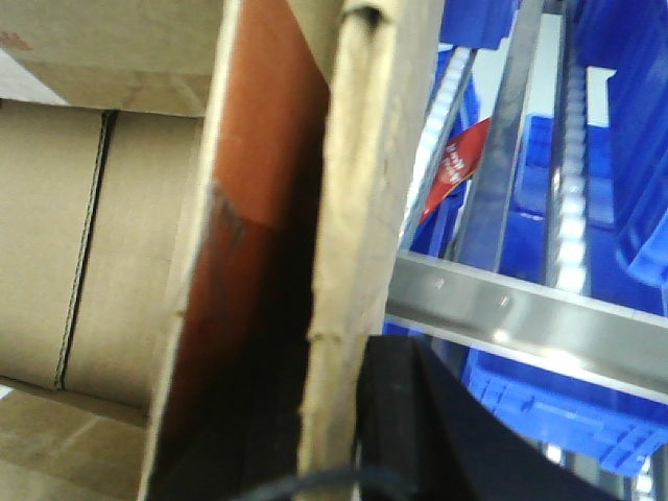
I want to know how far the cardboard wall near x=350, y=231 is from the camera. Measure in inches.

roughly 3.2in

I want to know how far the point at x=290, y=402 is from the camera. Measure in inches.

roughly 3.3in

I want to know how far the point at x=518, y=76 is from the camera. Measure in inches.

roughly 25.8in

I want to know how far the point at x=100, y=277 is from the camera. Measure in inches.

roughly 11.9in

I want to know how far the point at x=469, y=410 is from the camera. Measure in inches.

roughly 3.1in

I want to know how far the point at x=49, y=325 is from the camera. Measure in inches.

roughly 11.9in

